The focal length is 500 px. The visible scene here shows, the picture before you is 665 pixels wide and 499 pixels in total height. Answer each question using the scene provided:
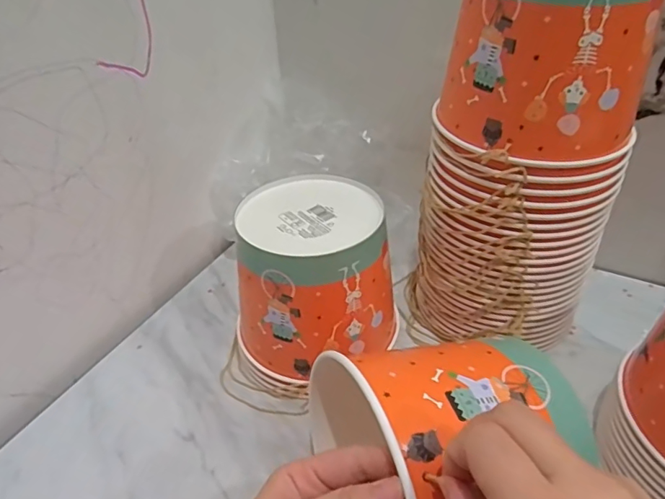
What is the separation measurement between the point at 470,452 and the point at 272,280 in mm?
230

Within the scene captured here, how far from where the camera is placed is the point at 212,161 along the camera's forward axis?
60.2 cm

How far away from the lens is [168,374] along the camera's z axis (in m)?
0.500

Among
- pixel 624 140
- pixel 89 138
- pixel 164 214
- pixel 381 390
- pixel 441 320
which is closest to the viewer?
pixel 381 390

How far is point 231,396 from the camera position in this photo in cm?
47.9

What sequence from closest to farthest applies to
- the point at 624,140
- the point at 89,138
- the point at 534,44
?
the point at 534,44, the point at 624,140, the point at 89,138

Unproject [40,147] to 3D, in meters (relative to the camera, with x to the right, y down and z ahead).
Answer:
(-0.243, -0.085, 0.418)

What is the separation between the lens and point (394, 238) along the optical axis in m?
0.611

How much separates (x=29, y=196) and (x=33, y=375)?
17.0cm

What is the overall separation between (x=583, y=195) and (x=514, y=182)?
59 mm

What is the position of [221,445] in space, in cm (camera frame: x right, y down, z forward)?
(-9.6, 17.0, 43.8)

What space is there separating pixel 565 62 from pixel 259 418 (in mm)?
376

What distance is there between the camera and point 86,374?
0.506m

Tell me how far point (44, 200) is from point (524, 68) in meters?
0.399

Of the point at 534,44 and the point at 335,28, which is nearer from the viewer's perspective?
the point at 534,44

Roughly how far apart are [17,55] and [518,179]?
391 mm

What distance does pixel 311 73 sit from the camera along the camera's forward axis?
62.3 centimetres

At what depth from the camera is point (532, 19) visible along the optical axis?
331 mm

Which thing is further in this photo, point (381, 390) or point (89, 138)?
point (89, 138)

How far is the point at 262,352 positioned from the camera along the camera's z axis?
45.7 cm

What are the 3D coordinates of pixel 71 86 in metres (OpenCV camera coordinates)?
(-0.221, -0.137, 0.425)

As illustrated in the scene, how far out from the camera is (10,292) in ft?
1.417

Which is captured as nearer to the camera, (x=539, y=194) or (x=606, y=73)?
(x=606, y=73)
